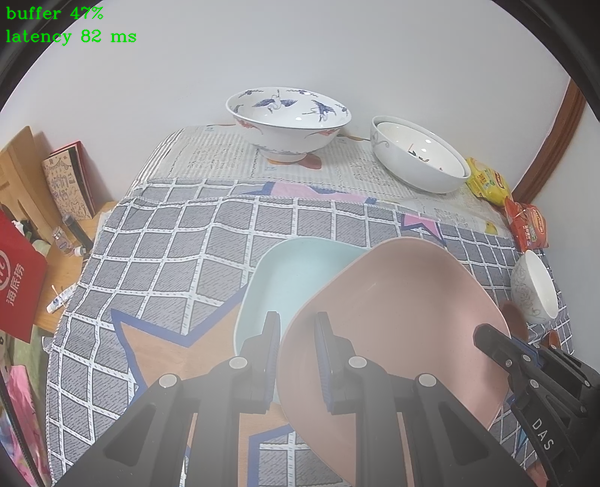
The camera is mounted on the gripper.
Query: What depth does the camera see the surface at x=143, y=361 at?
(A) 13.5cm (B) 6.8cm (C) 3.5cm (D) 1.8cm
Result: (A)
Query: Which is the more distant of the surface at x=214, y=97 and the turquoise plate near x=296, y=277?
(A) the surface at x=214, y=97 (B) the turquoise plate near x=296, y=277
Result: (A)
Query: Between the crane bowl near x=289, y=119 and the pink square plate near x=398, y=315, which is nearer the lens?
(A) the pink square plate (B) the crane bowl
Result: (A)
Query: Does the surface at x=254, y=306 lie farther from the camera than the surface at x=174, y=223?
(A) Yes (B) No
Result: (B)
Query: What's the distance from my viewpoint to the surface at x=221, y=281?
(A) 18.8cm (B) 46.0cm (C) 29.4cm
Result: (A)
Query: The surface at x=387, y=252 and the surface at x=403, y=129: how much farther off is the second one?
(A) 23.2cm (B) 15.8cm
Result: (A)
